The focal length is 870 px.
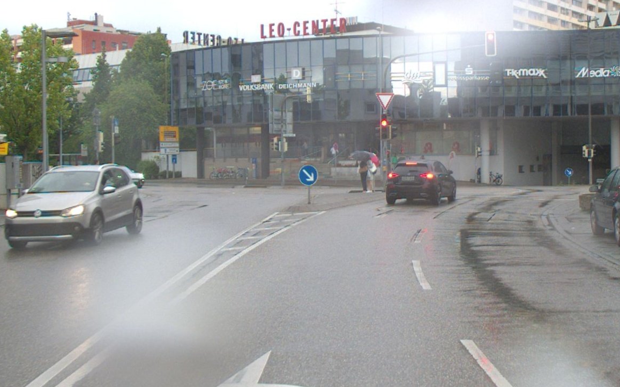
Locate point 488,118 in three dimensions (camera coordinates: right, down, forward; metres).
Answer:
(15.88, -6.35, 75.82)

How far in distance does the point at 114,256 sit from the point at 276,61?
12396 mm

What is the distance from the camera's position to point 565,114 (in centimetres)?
7234

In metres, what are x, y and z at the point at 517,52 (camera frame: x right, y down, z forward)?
(17.66, -11.42, 72.39)

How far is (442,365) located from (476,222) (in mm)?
14958

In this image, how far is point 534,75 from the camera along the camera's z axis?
237 feet

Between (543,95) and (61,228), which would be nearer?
(61,228)

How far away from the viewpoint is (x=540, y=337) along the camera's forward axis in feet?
25.4

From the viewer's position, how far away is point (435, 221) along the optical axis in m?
21.5

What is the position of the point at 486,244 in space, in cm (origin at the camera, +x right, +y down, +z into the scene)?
(330, 92, 1604)

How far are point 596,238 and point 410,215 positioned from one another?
6.80 m

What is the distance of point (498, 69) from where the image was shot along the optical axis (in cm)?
7264

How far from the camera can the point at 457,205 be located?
2736cm

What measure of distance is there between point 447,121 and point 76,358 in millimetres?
73068

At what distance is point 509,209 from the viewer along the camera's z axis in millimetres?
26319

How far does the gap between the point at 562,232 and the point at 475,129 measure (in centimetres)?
6009

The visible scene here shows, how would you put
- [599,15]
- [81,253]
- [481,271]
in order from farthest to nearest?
[599,15], [81,253], [481,271]

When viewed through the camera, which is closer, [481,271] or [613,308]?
[613,308]

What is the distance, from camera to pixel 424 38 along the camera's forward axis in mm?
73040

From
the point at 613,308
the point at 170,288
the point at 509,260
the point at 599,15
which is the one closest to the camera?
the point at 613,308

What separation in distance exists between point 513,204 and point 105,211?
15.7 metres

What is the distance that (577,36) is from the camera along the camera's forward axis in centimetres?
7187

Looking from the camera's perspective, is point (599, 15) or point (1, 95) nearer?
point (1, 95)
